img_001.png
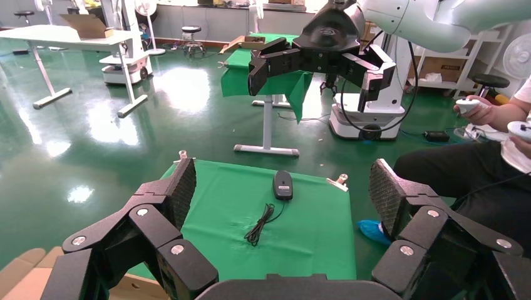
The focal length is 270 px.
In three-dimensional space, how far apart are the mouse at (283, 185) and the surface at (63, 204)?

123.1 centimeters

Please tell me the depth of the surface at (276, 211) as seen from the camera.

81.9 centimeters

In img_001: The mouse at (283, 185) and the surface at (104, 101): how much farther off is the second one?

152.6 centimeters

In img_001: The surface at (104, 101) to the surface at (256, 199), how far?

217.2 centimeters

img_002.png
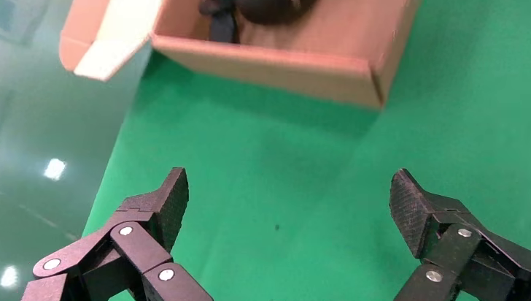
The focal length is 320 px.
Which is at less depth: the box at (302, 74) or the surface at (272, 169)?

the box at (302, 74)

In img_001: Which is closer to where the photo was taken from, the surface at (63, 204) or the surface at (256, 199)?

the surface at (256, 199)

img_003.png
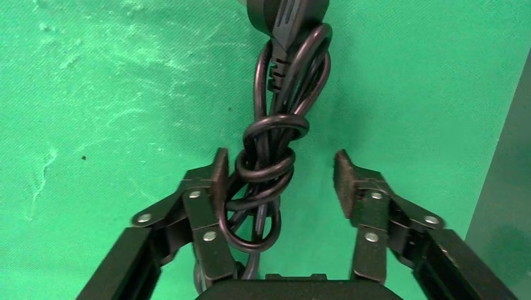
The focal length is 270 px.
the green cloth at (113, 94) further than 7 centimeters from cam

yes

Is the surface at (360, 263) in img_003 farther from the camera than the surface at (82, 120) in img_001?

no

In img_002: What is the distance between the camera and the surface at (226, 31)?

26.0 centimeters

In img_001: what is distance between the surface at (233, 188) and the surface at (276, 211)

16.5 centimeters

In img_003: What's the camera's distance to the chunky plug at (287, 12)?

12.3 centimeters

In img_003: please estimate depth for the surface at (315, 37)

12.8 centimeters

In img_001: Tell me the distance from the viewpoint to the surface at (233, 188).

89.1 centimeters

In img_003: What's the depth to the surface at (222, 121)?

18.3 centimeters

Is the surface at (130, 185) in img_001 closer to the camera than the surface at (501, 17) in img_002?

no

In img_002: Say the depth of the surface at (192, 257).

25.2 centimeters

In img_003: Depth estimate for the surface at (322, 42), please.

13.3 centimeters

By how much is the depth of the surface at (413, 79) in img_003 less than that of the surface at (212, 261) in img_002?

6.5 centimeters

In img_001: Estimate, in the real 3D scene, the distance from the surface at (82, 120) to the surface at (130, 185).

97.0 centimeters

